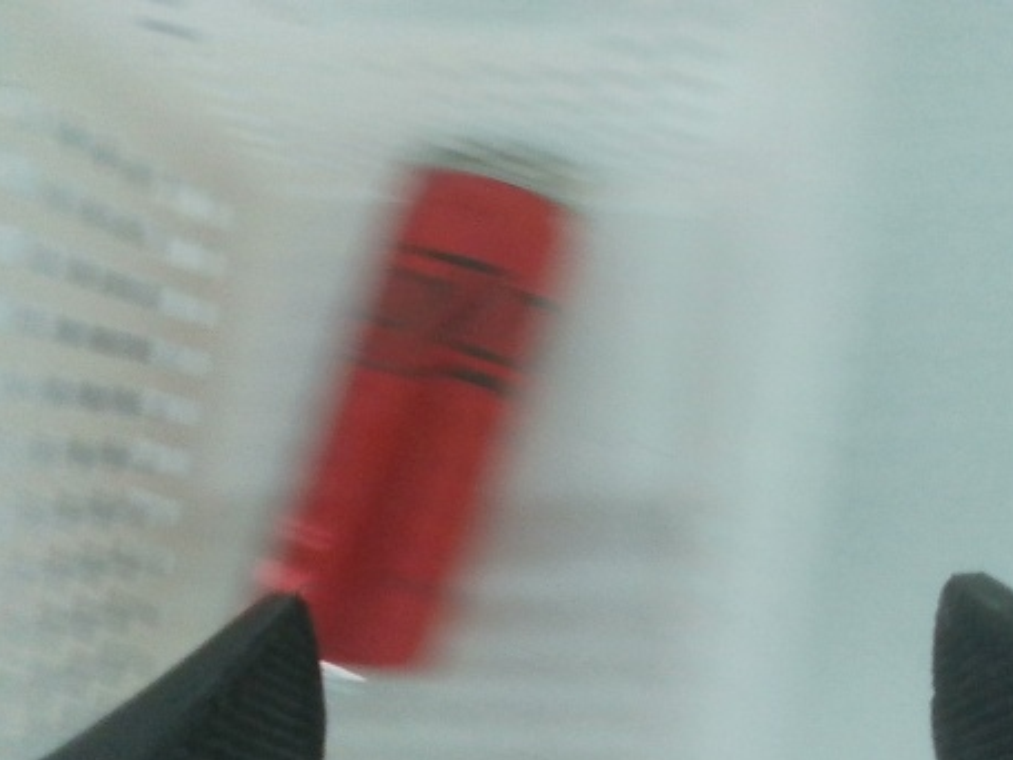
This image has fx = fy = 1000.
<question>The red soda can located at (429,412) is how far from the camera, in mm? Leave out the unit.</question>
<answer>270</answer>
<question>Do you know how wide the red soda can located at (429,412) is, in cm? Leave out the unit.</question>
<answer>4</answer>
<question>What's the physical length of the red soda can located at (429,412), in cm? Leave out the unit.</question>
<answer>14</answer>
